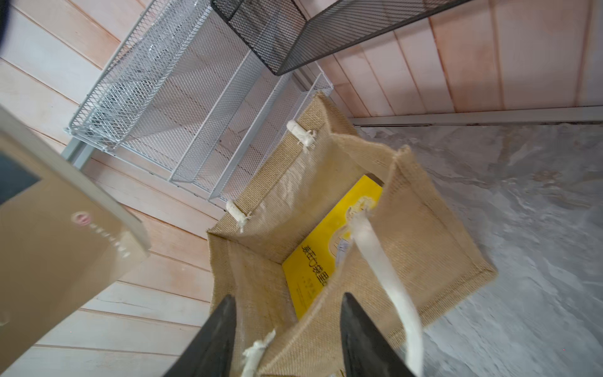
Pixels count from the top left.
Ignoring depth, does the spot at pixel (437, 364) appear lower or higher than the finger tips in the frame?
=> Lower
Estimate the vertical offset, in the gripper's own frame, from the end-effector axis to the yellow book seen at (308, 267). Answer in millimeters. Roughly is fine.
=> Down by 162 mm
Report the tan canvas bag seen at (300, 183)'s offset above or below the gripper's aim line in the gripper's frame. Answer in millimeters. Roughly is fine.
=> Down by 42 mm
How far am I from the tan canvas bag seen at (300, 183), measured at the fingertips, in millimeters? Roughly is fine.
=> Around 208 mm
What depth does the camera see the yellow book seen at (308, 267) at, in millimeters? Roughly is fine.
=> Around 324 mm
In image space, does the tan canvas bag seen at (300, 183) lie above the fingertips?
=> Yes
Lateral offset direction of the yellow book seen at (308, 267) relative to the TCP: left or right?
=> Right
